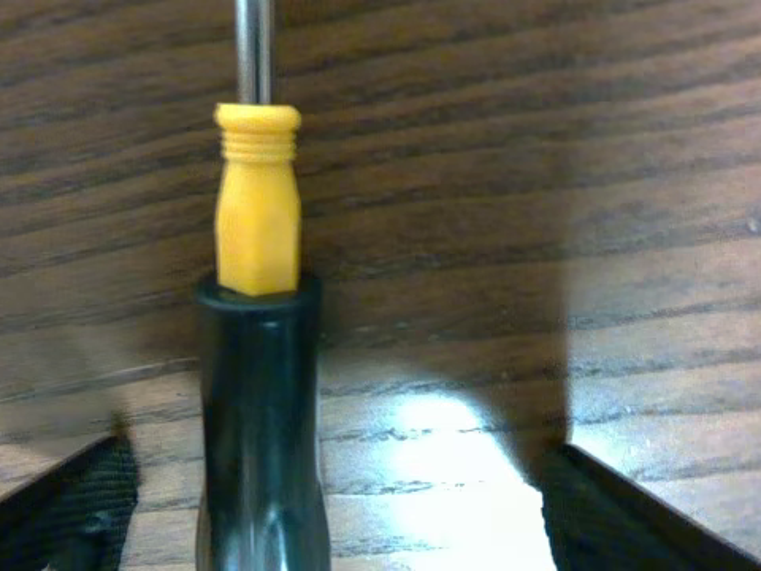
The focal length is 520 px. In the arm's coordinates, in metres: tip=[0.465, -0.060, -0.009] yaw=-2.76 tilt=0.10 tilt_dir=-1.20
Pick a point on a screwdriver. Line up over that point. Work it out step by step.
Screwdriver: at (263, 528)
Spot straight below the gripper: (337, 467)
Gap right in the image ≈ -0.011 m
Gap up in the image ≈ 0.002 m
Image right, in the arm's axes = (cos(yaw), sin(yaw)) = (cos(-2.76), sin(-2.76)) = (-0.928, -0.372)
Image up, in the arm's axes = (-sin(yaw), cos(yaw)) = (0.372, -0.928)
Move = gap right × image right + gap up × image up = -0.011 × (-0.928, -0.372) + 0.002 × (0.372, -0.928) = (0.011, 0.002) m
Target = tip + move = (0.465, -0.060) + (0.011, 0.002) = (0.476, -0.058) m
Distance to move = √(0.011² + 0.002²) = 0.011 m
Already lined up (within 0.02 m)? 0.011 < 0.02, so yes
